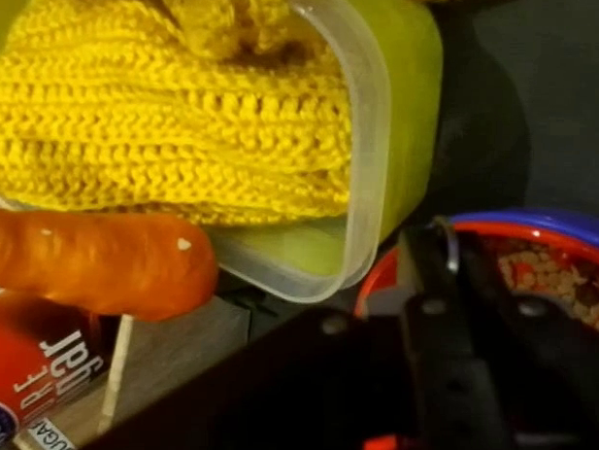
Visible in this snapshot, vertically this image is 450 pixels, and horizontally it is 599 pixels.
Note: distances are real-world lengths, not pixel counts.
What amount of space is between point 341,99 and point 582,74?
0.08 meters

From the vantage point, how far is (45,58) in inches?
11.30

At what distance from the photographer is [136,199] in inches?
10.83

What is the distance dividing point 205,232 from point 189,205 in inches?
0.87

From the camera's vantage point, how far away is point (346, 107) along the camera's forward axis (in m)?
0.23

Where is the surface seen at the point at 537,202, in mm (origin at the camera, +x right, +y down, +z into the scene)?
(88, -8, 262)

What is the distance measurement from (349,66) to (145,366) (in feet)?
0.61

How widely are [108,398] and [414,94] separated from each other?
192 mm

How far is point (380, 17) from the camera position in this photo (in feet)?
0.70

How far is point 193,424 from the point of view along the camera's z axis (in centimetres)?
9.7

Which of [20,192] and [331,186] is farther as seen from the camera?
[20,192]

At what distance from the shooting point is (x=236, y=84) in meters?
0.24

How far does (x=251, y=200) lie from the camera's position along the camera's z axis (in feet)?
0.86

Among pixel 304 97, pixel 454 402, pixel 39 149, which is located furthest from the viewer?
pixel 39 149

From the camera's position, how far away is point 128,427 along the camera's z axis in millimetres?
97

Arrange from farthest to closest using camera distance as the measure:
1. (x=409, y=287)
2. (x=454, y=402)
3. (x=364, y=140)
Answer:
(x=364, y=140) → (x=409, y=287) → (x=454, y=402)

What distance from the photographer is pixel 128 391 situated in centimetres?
32.2

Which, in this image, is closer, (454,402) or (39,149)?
(454,402)

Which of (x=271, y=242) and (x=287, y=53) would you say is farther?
(x=271, y=242)

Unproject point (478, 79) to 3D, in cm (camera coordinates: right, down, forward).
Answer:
(6.5, -5.3, 25.5)

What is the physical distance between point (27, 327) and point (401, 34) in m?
0.20

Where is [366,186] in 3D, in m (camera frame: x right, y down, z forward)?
(0.021, -0.012, 0.219)

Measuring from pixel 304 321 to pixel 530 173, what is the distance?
0.16 metres
